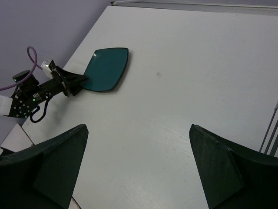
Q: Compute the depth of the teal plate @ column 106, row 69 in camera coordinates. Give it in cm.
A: ~61.7 centimeters
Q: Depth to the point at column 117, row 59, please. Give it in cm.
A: ~61.4 centimeters
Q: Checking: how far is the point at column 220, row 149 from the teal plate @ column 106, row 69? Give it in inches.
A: ~22.3 inches
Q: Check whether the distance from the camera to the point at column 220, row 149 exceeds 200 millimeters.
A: nope
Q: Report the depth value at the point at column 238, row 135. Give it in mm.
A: ~362 millimeters
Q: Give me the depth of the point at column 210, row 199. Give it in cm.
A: ~10.5 centimeters
